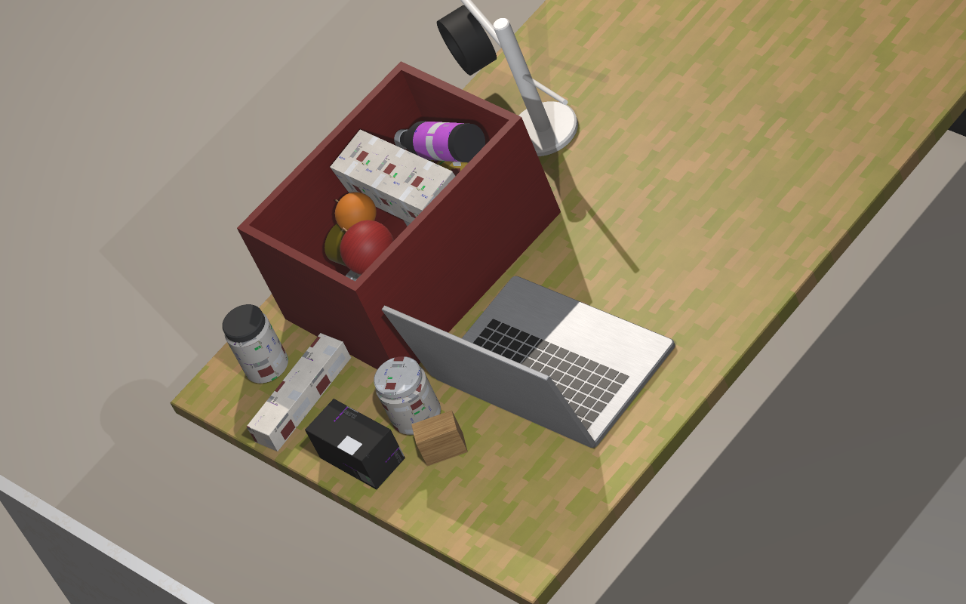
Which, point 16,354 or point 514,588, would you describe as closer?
point 514,588

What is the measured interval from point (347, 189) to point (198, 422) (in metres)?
0.425

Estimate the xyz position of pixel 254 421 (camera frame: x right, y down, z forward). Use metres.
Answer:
(-0.343, 0.180, 4.735)

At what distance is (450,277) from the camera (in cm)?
474.5

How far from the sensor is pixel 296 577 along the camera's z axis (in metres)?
5.600

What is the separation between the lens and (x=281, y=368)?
4.826 m

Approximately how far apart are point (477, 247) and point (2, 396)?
1.644 metres

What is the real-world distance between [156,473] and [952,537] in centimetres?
151.8

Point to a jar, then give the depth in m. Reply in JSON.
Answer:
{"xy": [254, 343], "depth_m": 4.763}

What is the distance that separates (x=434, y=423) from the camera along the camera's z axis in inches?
181.38

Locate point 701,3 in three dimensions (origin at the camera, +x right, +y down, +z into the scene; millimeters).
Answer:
(353, -482, 5089)

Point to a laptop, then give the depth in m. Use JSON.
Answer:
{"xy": [550, 343], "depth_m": 4.700}

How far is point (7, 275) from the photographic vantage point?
248.62 inches

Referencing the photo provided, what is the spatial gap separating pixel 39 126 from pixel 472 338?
2077mm

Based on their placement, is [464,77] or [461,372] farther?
[464,77]

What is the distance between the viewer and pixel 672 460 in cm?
552.0

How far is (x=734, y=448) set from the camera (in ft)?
18.036

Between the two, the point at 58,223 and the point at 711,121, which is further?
the point at 58,223

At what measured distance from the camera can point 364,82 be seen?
637.0 centimetres
